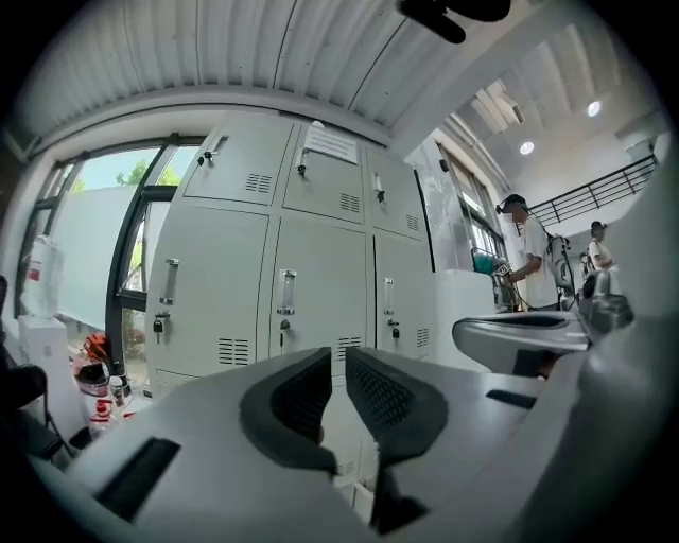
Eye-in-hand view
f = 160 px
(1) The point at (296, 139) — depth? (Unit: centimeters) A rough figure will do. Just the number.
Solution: 45
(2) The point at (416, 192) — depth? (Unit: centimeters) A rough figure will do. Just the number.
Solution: 62
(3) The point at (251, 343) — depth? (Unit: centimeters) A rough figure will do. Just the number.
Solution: 32
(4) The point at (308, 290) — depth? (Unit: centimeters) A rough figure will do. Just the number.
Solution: 39
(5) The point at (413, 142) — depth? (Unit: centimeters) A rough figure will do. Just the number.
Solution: 133
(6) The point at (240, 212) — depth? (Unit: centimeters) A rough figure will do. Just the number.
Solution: 35
